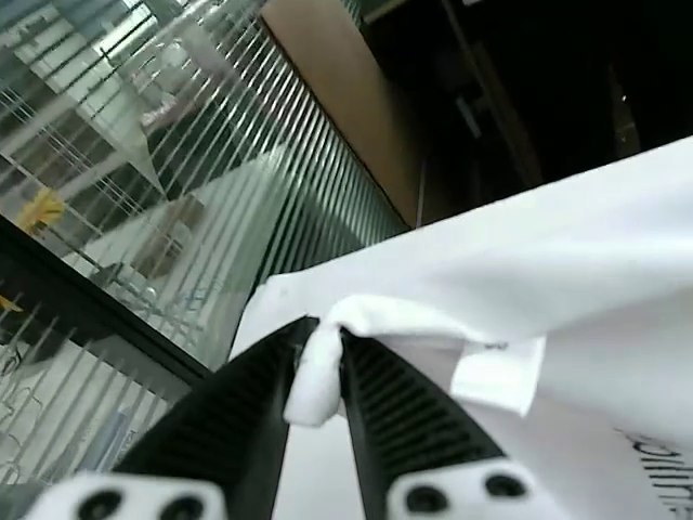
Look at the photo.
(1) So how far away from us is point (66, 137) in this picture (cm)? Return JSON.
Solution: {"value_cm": 71.7}
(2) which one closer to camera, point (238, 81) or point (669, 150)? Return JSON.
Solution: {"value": "point (669, 150)"}
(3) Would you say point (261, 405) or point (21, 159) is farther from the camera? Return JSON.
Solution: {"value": "point (21, 159)"}
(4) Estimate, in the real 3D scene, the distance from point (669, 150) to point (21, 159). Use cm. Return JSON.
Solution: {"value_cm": 78.7}
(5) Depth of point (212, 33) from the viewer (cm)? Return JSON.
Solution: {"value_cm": 110.2}
